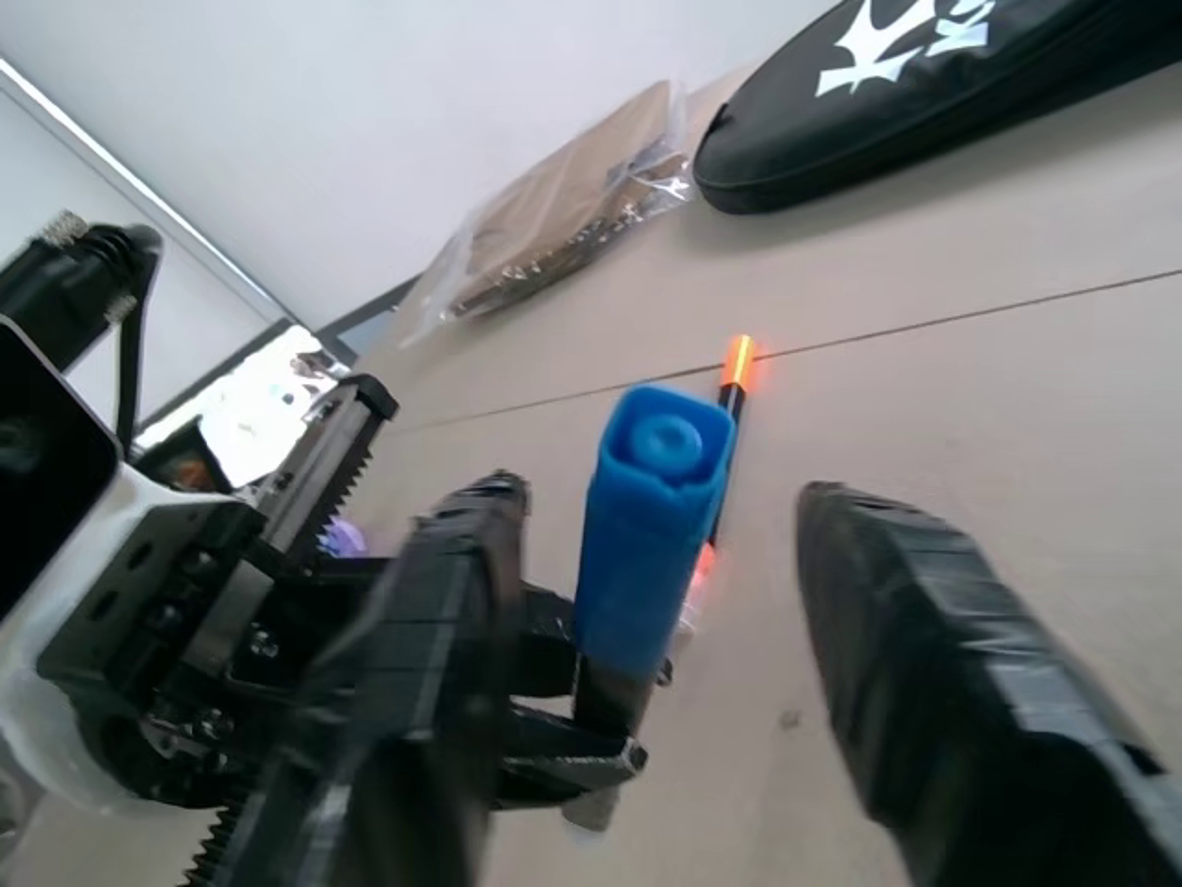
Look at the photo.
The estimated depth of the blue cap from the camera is 8.9 cm.
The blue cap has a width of 1.5 cm.
